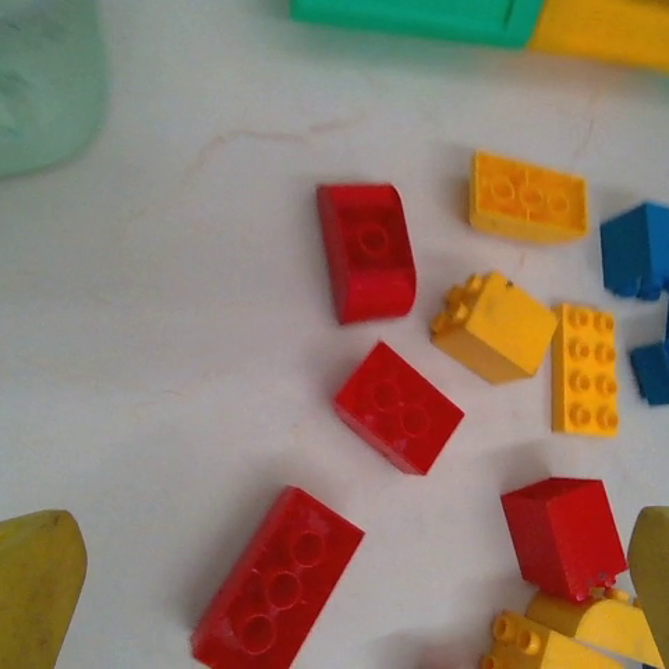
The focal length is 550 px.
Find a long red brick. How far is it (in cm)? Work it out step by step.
Pixel: (276, 593)
Endpoints: (234, 566), (319, 615)
Size in pixels = sqrt((319 - 234)^2 + (615 - 566)^2) = 98 px
Actual size ≈ 3.4 cm
Distance = focal length * actual size / size in pixels = 550 * 3.4 / 98 = 19.1 cm
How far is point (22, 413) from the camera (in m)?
0.194
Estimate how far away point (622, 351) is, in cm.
28.9
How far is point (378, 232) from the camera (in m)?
0.233
